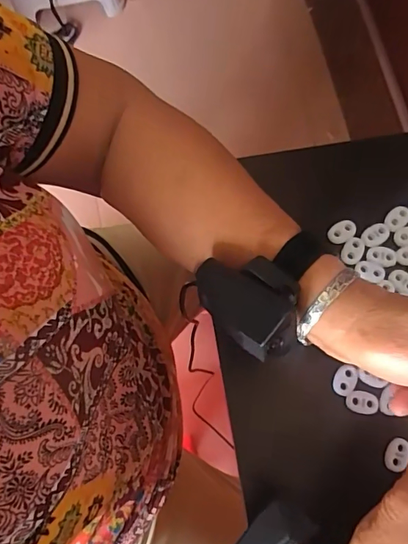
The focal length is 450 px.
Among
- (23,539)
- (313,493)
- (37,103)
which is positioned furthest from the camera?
(313,493)

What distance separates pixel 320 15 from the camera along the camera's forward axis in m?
1.437

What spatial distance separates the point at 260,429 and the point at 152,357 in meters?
0.136

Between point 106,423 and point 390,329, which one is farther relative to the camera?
point 106,423

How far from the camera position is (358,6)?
4.380ft

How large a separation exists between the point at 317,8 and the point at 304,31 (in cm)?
9.7

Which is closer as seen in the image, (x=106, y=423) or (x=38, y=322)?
(x=38, y=322)

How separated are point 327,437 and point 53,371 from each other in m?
0.196

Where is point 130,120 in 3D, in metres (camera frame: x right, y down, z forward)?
(-0.049, -0.101, 0.309)

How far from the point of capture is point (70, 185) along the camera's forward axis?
355mm

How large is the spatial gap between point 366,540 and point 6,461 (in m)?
0.192

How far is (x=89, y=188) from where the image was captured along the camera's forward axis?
1.188 feet

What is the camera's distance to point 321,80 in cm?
157.7

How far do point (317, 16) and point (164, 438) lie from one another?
1.462m

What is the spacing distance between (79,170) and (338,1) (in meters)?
1.348

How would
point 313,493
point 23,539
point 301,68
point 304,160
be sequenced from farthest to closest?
point 301,68
point 304,160
point 313,493
point 23,539

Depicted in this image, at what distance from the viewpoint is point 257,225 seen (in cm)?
27.9

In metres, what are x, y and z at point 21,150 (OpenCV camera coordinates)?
(-0.110, -0.072, 0.275)

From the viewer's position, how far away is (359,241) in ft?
1.133

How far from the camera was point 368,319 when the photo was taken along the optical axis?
0.241m

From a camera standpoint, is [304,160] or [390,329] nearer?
[390,329]

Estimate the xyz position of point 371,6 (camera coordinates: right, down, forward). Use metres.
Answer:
(0.475, -0.745, 1.310)

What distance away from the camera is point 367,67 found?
4.631 feet
